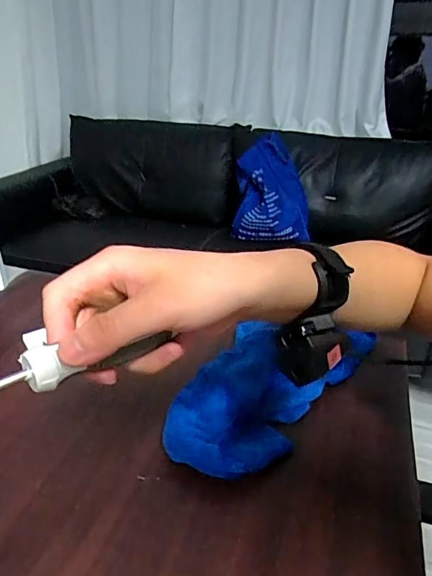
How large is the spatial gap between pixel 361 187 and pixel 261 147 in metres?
0.415

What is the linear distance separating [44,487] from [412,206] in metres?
1.723

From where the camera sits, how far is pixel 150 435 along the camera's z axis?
0.421m

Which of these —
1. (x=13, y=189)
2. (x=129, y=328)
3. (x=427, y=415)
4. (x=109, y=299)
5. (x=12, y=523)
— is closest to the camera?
(x=129, y=328)

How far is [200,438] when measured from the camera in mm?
396

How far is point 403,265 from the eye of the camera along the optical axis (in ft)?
1.240

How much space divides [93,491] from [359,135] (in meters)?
1.848

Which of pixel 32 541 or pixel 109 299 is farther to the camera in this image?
pixel 32 541

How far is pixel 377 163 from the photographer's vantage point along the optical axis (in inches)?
67.17

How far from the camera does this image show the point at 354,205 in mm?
1694

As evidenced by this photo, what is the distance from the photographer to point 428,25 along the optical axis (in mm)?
2001

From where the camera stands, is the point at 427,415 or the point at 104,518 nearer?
the point at 104,518

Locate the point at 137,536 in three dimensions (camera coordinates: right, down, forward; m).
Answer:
(-0.063, 0.198, 0.350)

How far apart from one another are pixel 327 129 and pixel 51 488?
6.062 ft

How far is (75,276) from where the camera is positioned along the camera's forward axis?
0.792 feet

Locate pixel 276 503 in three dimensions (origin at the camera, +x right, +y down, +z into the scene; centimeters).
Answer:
(5.3, 18.8, 38.4)

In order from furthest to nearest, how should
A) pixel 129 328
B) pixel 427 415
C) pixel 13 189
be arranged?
pixel 13 189 > pixel 427 415 > pixel 129 328

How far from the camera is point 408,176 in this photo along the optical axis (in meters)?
1.710

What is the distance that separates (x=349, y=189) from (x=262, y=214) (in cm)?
35.1

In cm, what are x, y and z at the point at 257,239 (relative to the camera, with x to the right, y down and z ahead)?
(15.3, -18.0, 162.1)

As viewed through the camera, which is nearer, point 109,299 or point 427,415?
point 109,299

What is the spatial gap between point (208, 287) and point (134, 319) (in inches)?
1.71

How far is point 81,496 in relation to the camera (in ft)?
1.242
